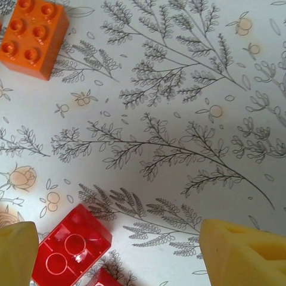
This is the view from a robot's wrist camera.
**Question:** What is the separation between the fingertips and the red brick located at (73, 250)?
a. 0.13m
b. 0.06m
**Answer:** b

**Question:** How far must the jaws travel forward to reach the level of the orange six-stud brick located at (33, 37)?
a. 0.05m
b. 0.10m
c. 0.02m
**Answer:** b

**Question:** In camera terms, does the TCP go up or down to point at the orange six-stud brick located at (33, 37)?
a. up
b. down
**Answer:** a

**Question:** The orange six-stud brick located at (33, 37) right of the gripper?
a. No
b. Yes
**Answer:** a

